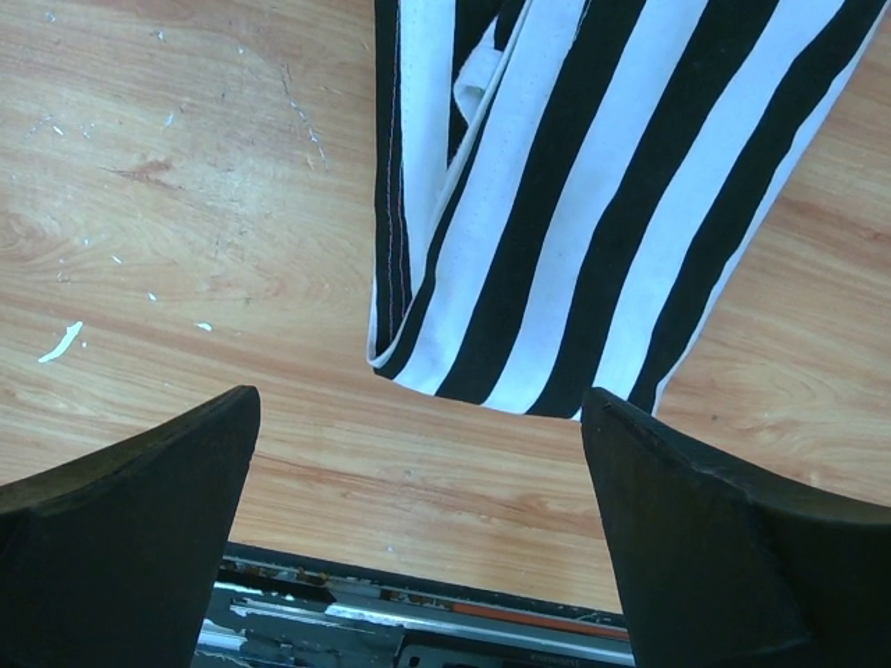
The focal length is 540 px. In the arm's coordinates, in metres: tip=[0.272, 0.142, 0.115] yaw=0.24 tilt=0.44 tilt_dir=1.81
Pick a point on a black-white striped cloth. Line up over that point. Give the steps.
Black-white striped cloth: at (586, 156)
Spot straight below the gripper: (424, 309)
Gap right in the image ~ 0.057 m
Gap up in the image ~ 0.057 m
Image right, in the arm's axes = (cos(yaw), sin(yaw)) = (cos(0.24), sin(0.24)) = (0.971, 0.238)
Image up, in the arm's axes = (-sin(yaw), cos(yaw)) = (-0.238, 0.971)
Move = gap right * image right + gap up * image up = 0.057 * (0.971, 0.238) + 0.057 * (-0.238, 0.971) = (0.042, 0.069) m
Target = tip + move = (0.272, 0.142) + (0.042, 0.069) = (0.314, 0.211) m
Length of the move = sqrt(0.042**2 + 0.069**2) = 0.081 m
Lined up to begin with (within 0.02 m)? 0.081 >= 0.02, so no
